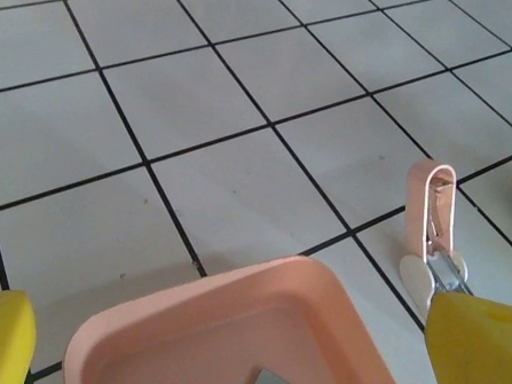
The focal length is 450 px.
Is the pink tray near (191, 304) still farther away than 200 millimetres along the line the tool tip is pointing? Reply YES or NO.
NO
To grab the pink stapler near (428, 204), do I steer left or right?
Easy: right.
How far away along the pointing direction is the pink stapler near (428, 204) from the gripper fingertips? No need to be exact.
Close to 143 millimetres.
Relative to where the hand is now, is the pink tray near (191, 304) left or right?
It's left for the pink tray near (191, 304).
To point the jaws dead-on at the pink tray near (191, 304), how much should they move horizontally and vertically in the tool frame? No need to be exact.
Move 17 millimetres left and 93 millimetres down.
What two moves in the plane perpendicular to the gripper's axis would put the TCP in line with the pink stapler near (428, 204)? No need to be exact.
You'd move 112 millimetres right and 67 millimetres down.
